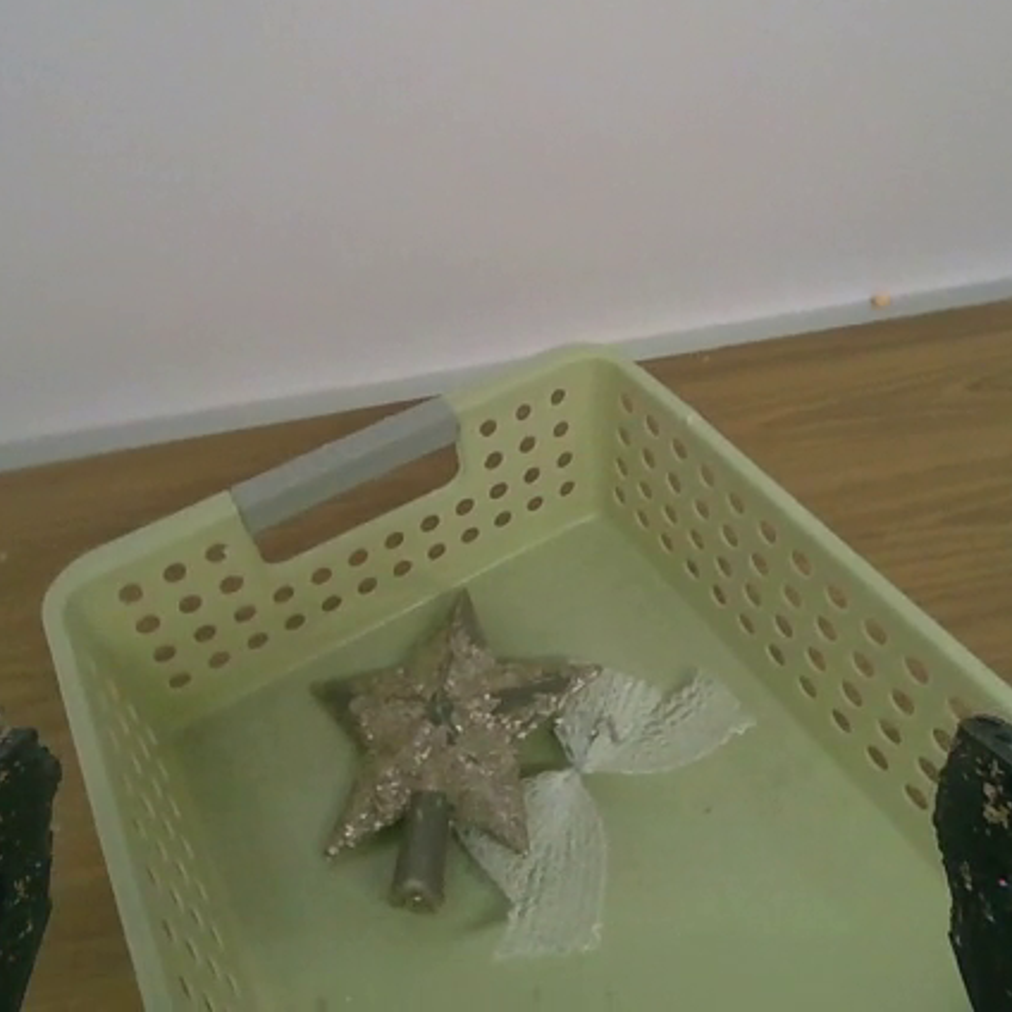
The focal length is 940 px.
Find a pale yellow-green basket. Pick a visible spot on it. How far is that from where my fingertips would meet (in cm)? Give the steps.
Where the fingertips would meet: at (493, 784), depth: about 9.5 cm
Pale yellow-green basket: at (602, 523), depth: about 38.7 cm
Forward = object depth - fingertip depth = 38.7 - 9.5 = 29.2 cm
Right of the fingertips: about 4.7 cm
Down from the fingertips: about -0.3 cm
Distance = sqrt(forward^2 + right^2 + down^2) = sqrt(29.2^2 + 4.7^2 + (-0.3)^2) = 29.6 cm
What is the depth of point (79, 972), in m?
0.281
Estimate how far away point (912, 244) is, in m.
0.493
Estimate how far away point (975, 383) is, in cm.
43.2
